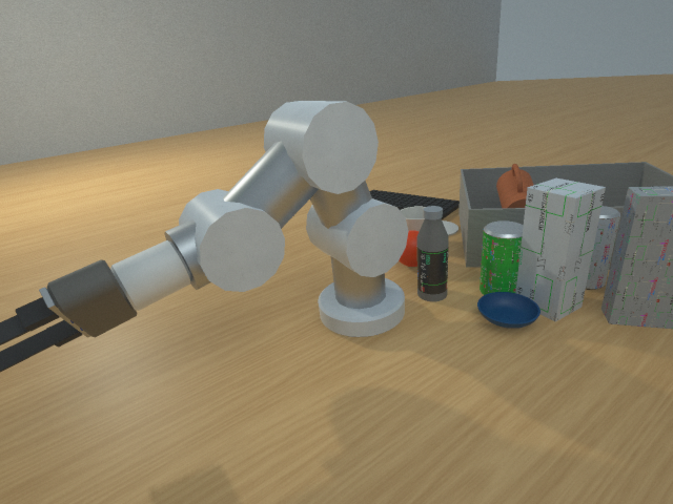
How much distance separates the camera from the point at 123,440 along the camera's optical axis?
0.47m

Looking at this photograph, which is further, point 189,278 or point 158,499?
point 189,278

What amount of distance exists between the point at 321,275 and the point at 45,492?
51.8 cm

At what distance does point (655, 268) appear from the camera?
0.53m

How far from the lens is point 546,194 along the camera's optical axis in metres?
0.55

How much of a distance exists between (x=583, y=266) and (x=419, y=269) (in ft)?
0.79

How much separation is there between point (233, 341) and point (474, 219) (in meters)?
0.48

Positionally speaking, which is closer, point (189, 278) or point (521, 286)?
point (189, 278)

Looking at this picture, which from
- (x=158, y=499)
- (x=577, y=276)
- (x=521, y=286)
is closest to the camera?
(x=158, y=499)

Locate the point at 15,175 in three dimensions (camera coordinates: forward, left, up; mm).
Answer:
(2261, 1853, 440)

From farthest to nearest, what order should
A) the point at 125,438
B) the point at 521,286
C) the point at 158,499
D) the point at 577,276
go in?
the point at 521,286, the point at 577,276, the point at 125,438, the point at 158,499

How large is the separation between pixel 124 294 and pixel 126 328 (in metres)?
0.30

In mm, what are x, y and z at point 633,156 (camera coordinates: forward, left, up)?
(1362, -1032, 331)

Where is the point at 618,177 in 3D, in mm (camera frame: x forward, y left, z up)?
(909, -654, 172)

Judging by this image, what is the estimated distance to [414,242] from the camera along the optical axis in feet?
2.47

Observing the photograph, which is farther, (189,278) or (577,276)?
(577,276)

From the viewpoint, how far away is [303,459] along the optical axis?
0.42 metres

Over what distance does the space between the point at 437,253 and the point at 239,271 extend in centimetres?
32.2

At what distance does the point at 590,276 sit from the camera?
64.8 centimetres

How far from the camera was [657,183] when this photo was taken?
829 millimetres

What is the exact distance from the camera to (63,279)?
39.6cm

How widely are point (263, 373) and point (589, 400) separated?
1.347 feet

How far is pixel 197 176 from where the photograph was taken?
1.76m
